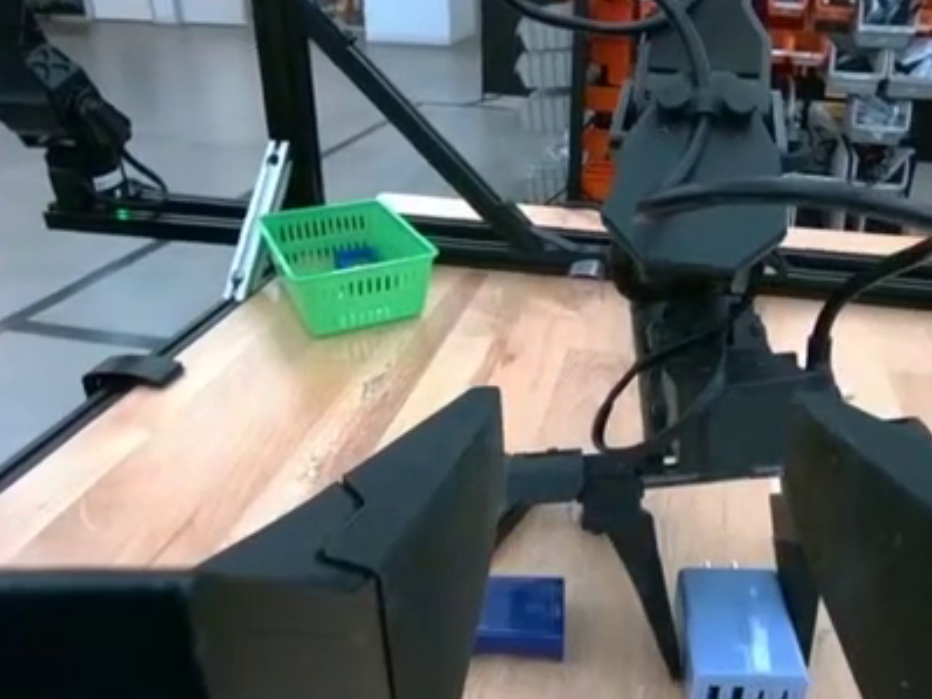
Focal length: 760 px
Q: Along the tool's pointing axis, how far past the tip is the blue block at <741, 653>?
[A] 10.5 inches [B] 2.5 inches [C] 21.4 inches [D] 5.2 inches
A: [D]
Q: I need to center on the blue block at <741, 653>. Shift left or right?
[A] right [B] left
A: [A]
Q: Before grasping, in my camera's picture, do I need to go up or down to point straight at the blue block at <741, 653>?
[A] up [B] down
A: [B]
